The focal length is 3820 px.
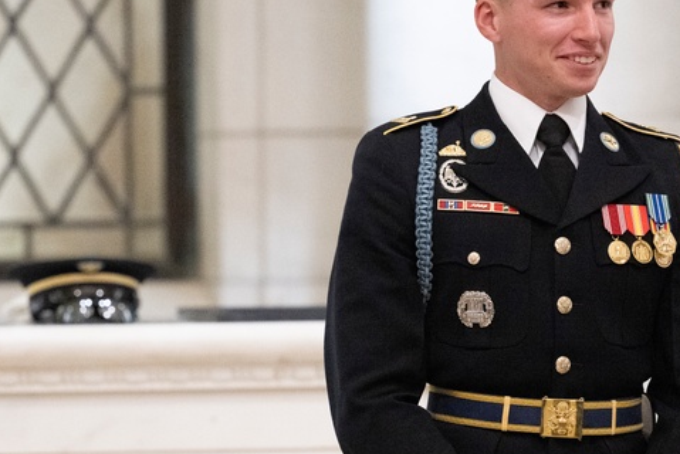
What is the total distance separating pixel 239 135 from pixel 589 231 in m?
8.04

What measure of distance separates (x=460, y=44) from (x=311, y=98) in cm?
280

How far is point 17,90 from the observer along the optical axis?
13807 millimetres

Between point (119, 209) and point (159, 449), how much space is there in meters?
5.04

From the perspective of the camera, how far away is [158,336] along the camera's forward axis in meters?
8.74

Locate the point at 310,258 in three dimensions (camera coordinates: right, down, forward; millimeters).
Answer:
(-103, 111, 13226)

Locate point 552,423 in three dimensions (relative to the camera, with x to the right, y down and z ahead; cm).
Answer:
(29, 27, 518)

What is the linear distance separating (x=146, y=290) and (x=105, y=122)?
73cm

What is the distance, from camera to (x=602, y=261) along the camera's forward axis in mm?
5244

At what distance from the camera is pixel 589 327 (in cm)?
523

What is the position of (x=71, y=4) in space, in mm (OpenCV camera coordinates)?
(-966, -800, 13760)

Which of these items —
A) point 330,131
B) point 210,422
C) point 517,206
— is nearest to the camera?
point 517,206

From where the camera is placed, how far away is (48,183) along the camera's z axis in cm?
1382

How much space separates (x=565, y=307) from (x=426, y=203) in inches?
9.5

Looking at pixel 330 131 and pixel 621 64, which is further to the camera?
pixel 330 131

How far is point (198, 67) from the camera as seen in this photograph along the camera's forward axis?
13654mm

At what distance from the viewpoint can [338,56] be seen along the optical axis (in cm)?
1322

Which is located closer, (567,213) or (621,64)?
(567,213)

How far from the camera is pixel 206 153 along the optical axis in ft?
44.6

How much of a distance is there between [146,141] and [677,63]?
3.72m

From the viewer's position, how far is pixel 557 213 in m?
5.24

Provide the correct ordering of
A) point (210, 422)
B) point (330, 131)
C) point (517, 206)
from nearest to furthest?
point (517, 206), point (210, 422), point (330, 131)
